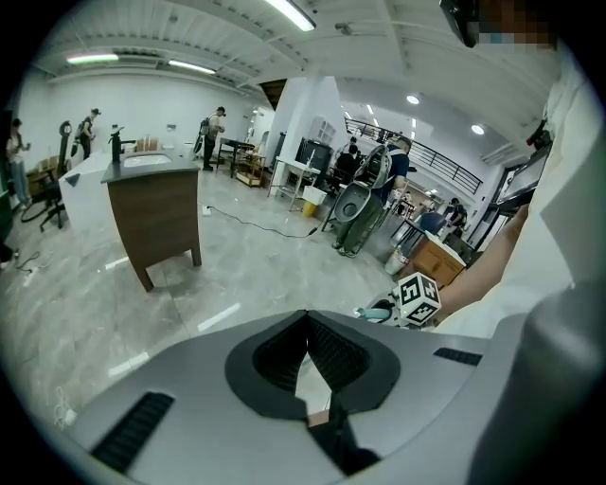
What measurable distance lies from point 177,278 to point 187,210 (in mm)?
520

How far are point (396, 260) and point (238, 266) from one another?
6.455 feet

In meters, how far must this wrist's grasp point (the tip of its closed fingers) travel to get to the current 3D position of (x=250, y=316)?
0.925

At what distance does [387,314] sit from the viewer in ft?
1.000

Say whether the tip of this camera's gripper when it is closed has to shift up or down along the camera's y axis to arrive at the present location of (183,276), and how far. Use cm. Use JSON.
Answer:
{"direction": "down", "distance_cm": 19.9}

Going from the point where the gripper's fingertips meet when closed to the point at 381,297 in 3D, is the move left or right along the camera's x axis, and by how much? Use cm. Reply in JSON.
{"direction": "right", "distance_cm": 20.4}

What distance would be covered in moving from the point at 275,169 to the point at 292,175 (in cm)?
56.4

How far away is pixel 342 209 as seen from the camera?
1.429 meters

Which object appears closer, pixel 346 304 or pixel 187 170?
pixel 187 170

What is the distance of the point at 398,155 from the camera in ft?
3.755

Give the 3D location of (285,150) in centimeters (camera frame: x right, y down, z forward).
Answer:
(-35.1, -179.7, 251.7)

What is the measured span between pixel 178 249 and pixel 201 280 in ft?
0.927

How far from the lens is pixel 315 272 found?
4.695ft

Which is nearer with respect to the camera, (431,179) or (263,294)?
(263,294)

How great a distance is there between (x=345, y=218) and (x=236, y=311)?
1240 millimetres

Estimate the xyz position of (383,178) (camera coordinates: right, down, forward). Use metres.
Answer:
(0.763, -0.601, 1.192)

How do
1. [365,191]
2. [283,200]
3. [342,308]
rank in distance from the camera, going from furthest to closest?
[283,200] > [365,191] > [342,308]

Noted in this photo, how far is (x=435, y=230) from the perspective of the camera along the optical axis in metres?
1.830

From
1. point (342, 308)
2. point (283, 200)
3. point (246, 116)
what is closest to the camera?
point (342, 308)

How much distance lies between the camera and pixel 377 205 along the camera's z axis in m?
1.368

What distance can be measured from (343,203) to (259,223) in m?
1.071

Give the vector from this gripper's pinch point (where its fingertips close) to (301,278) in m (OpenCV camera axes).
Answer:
(-0.025, 0.287, 1.175)

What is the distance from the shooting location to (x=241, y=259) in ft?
4.023

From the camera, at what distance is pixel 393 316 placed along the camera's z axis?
0.283 meters

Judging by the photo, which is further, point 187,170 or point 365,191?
point 365,191

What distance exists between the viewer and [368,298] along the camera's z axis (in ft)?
4.453

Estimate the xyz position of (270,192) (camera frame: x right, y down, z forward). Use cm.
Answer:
(-70.3, -104.3, 291.5)
